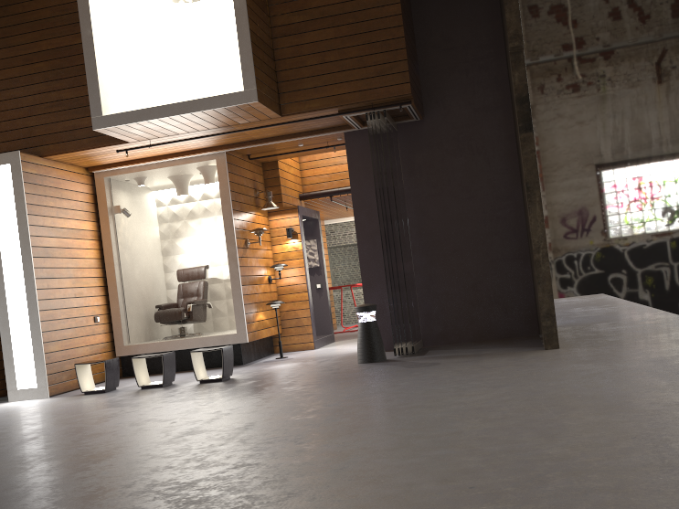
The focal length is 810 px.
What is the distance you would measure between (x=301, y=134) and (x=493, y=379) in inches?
209

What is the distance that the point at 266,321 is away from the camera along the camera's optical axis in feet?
40.0

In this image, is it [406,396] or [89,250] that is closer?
[406,396]

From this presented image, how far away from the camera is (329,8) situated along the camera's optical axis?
385 inches

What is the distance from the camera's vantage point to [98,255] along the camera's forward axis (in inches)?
458

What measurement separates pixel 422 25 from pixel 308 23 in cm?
188

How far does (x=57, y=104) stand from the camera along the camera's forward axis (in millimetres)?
10521

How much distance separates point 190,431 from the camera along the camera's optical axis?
5.88 metres

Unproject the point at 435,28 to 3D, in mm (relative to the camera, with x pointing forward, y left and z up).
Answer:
(10922, -1277, 2998)

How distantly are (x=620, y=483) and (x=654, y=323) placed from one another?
7.54 meters

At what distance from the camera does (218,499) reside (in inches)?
147

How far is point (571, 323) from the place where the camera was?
11981 millimetres

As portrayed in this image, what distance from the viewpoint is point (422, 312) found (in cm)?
1089

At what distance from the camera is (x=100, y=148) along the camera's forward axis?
10447 millimetres

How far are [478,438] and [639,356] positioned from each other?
3281 mm

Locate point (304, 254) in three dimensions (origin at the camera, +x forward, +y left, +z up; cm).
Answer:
(1292, 55, 0)

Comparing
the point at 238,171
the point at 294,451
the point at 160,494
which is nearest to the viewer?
the point at 160,494

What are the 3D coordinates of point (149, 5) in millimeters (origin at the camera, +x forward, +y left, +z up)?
(11118, 2572, 3369)

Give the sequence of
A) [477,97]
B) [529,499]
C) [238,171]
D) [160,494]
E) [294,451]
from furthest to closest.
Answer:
[238,171]
[477,97]
[294,451]
[160,494]
[529,499]

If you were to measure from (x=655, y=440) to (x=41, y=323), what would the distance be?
808 centimetres

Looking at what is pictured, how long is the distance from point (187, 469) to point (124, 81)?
6.70 meters

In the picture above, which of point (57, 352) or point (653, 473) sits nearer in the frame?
point (653, 473)

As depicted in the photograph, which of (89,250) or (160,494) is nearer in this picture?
(160,494)
